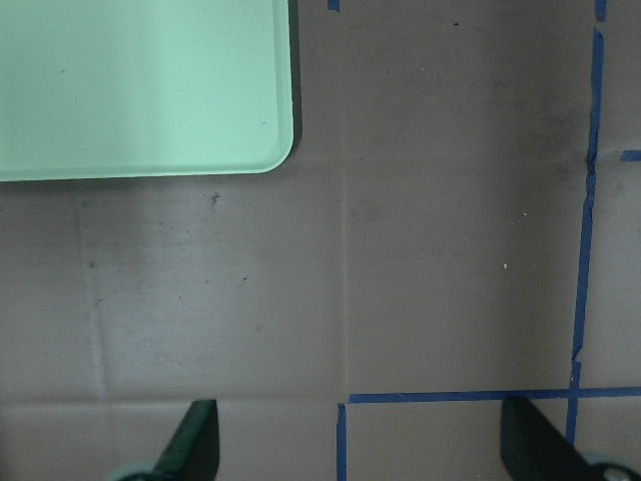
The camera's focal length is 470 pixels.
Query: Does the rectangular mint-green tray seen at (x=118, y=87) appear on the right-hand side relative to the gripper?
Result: No
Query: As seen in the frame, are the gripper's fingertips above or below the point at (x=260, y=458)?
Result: Above
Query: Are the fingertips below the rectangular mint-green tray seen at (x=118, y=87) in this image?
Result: Yes
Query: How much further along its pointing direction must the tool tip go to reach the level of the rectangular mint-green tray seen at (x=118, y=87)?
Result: About 27.4 centimetres
